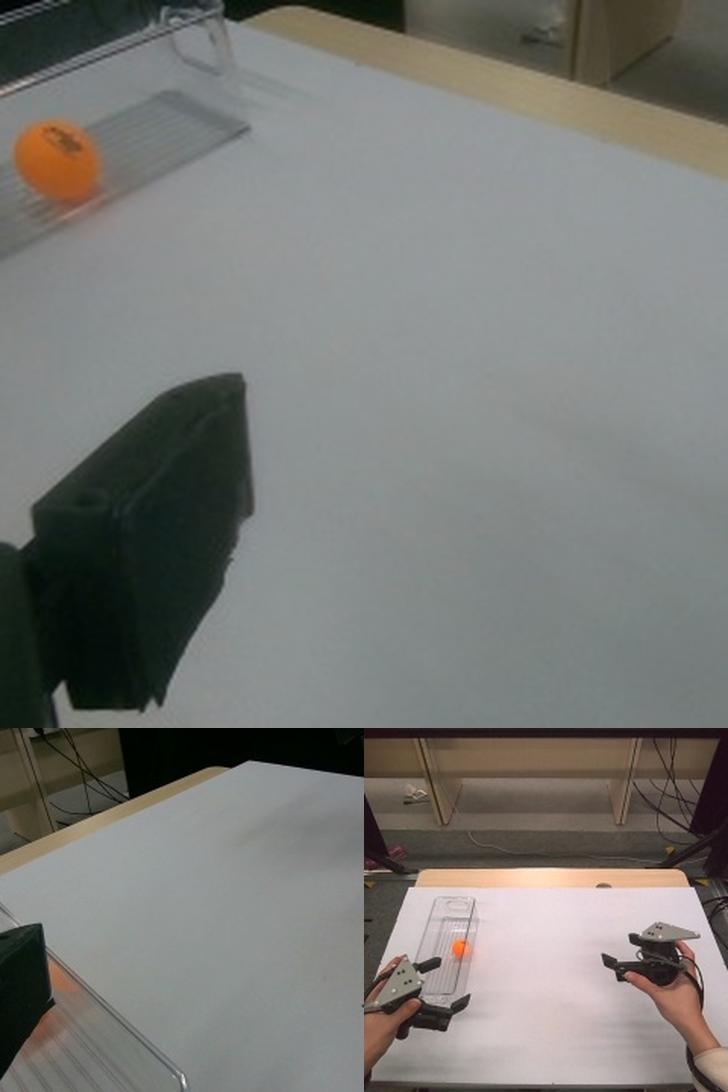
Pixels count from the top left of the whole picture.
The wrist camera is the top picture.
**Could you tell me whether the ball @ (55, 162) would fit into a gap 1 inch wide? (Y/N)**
N

